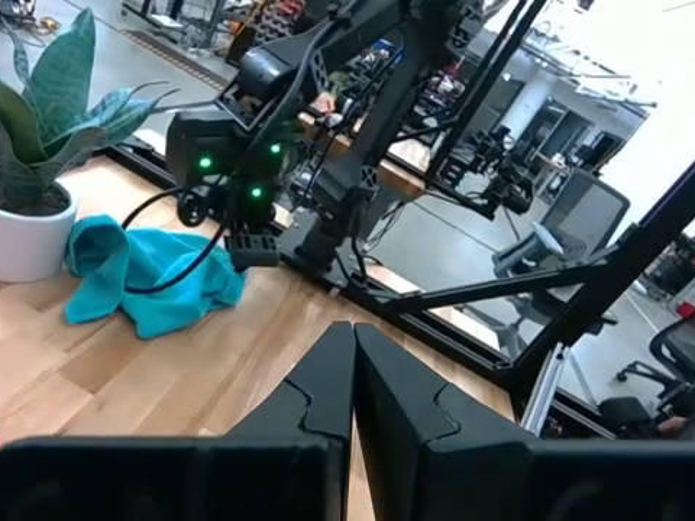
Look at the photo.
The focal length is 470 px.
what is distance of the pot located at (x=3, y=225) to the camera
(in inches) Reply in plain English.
The camera sees the pot located at (x=3, y=225) at a depth of 15.2 inches.

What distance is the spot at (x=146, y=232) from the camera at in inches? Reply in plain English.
The spot at (x=146, y=232) sits 21.7 inches from the camera.

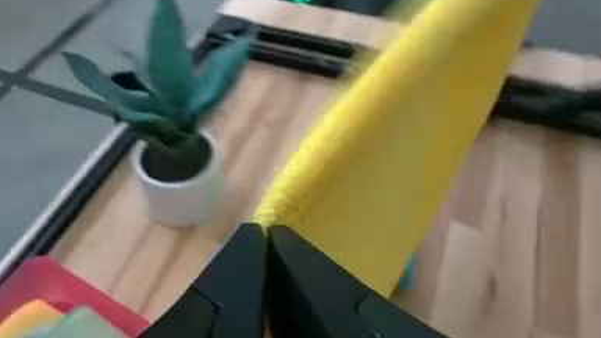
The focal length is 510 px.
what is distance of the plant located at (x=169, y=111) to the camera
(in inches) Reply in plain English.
The camera sees the plant located at (x=169, y=111) at a depth of 20.1 inches.

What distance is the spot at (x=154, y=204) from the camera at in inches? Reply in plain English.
The spot at (x=154, y=204) sits 22.3 inches from the camera.

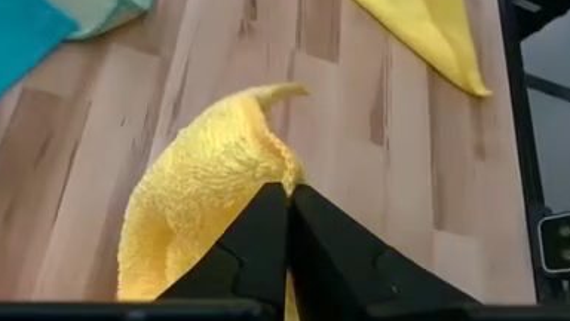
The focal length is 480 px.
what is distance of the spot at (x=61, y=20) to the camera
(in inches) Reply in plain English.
The camera sees the spot at (x=61, y=20) at a depth of 12.3 inches.

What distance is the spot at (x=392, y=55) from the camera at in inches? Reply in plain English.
The spot at (x=392, y=55) sits 17.1 inches from the camera.

